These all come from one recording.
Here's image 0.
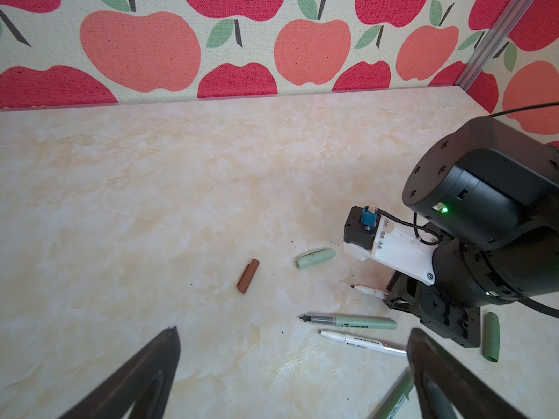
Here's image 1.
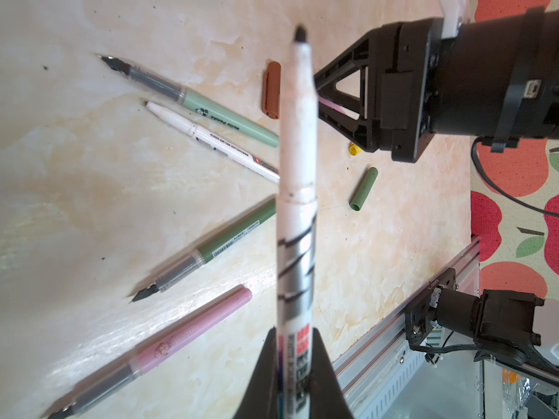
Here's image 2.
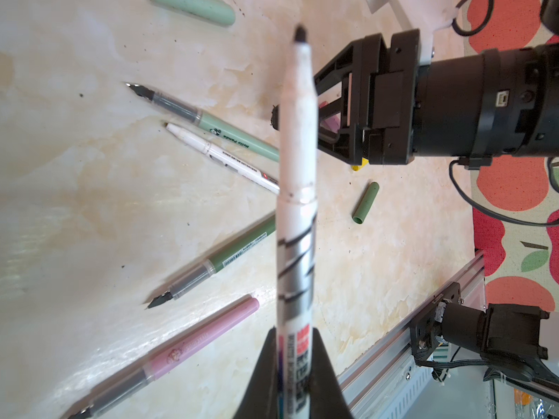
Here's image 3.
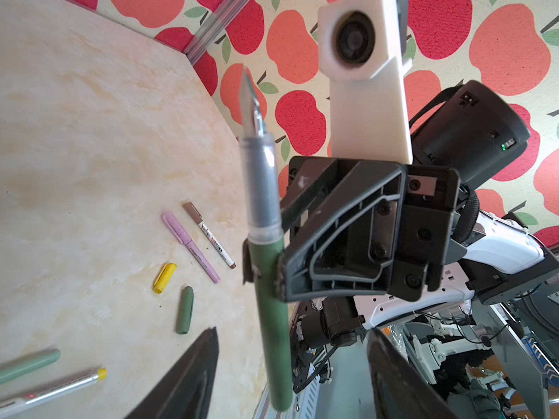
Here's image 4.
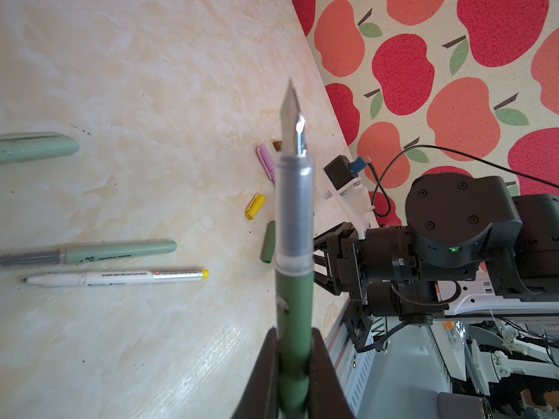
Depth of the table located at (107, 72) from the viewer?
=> 24.1 cm.
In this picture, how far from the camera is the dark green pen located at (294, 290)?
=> 6.7 cm.
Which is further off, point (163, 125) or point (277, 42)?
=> Point (277, 42).
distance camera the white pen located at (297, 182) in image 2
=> 5.2 cm.
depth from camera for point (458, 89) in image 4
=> 54.0 cm.
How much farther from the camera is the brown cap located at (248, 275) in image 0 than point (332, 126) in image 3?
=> 16.8 cm.
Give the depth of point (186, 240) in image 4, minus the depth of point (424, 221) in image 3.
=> 13.2 cm.
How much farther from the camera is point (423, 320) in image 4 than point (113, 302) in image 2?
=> 25.0 cm.
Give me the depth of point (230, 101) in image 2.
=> 19.1 cm.
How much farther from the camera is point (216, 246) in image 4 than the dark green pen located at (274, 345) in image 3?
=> 19.4 cm.
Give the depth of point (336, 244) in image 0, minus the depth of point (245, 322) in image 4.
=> 6.8 cm.
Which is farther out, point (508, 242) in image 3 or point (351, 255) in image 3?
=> Point (508, 242) in image 3.
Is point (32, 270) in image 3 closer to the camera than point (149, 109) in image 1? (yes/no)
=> No.
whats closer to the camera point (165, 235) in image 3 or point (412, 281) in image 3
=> Point (412, 281) in image 3.
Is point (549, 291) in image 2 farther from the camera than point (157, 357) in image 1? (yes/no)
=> Yes.
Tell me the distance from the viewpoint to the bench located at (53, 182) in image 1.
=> 12.9 cm.
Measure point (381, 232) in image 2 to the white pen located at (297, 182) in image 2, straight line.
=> 30.2 cm.
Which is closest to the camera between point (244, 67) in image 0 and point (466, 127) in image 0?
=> Point (466, 127) in image 0.
